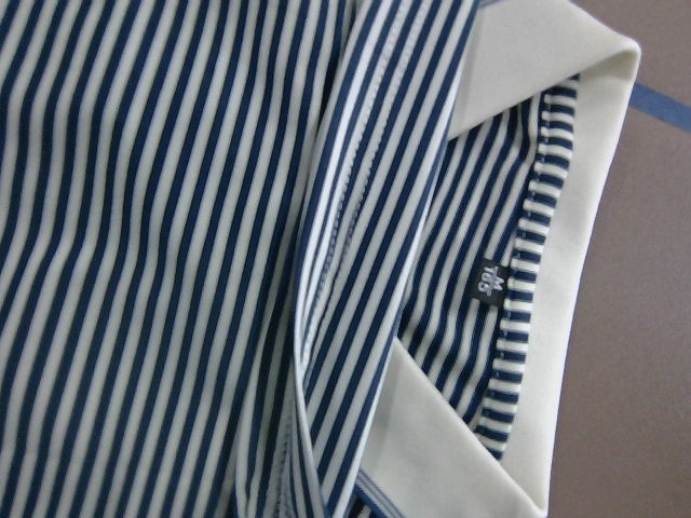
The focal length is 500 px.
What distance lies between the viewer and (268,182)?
151 millimetres

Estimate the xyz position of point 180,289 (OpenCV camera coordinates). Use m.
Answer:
(-0.048, 0.009, 0.144)

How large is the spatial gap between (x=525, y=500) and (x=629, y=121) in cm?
14.1

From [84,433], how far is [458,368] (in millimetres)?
114

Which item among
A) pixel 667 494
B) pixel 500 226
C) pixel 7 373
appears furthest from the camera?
pixel 667 494

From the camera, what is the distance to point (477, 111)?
0.16 meters

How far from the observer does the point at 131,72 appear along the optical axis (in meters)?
0.14

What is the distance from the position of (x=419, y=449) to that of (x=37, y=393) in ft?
0.37

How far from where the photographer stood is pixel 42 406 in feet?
0.45

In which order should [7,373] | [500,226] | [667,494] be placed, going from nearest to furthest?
1. [7,373]
2. [500,226]
3. [667,494]

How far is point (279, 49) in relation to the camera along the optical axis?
0.492 feet

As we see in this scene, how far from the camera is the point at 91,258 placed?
0.14m

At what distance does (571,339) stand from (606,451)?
4.4 cm

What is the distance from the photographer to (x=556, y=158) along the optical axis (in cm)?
16.8

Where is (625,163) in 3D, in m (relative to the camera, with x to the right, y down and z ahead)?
(0.105, -0.035, 0.187)

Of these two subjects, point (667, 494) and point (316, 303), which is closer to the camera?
point (316, 303)

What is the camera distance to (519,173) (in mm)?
169

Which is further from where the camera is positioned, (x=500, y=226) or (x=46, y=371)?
(x=500, y=226)

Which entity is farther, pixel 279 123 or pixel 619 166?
pixel 619 166

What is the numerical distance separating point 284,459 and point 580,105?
0.15m

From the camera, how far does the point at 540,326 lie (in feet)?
0.56

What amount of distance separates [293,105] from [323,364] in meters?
0.08

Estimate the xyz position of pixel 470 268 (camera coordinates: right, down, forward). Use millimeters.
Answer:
(41, 4, 166)
